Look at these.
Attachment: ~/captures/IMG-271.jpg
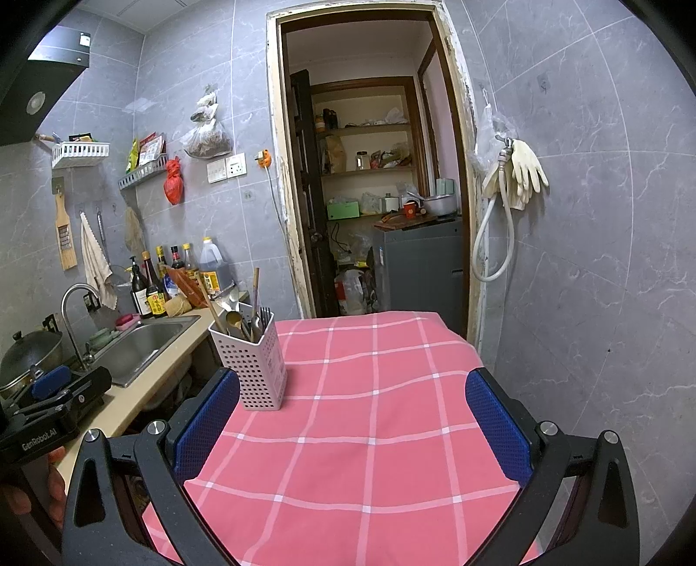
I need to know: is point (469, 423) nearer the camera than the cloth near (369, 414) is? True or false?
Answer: True.
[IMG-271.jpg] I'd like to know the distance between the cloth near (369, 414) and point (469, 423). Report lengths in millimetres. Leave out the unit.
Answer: 149
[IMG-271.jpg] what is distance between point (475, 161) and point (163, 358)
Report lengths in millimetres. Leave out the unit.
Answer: 1151
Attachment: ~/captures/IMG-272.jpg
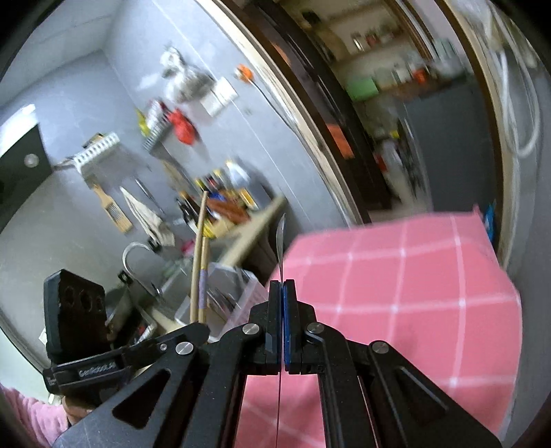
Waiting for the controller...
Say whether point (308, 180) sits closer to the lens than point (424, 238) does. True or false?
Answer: False.
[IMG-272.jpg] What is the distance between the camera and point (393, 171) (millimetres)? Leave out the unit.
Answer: 1372
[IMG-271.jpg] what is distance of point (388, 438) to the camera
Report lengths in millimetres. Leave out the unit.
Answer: 324
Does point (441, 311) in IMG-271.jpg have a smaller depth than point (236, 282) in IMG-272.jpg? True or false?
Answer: False.
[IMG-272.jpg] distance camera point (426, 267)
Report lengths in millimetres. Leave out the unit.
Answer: 259
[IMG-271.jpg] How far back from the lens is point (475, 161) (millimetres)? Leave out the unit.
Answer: 783
